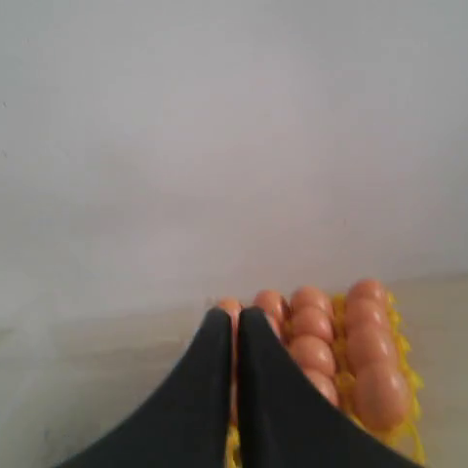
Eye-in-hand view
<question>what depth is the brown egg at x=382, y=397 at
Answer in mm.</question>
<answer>365 mm from the camera.</answer>
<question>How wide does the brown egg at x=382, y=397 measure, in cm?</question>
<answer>Probably around 4.3 cm.</answer>
